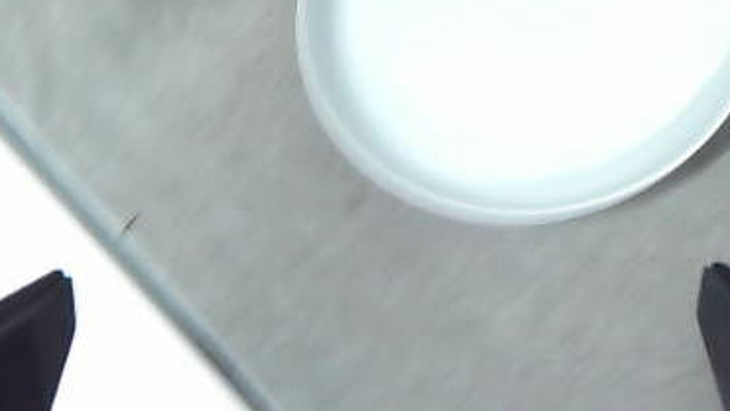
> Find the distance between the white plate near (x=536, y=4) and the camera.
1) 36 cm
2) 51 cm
1) 36 cm
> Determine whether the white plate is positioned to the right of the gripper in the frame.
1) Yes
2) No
1) Yes
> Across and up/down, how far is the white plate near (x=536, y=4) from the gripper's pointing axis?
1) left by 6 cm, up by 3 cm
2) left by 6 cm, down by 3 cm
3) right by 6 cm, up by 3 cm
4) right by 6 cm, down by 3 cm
4) right by 6 cm, down by 3 cm
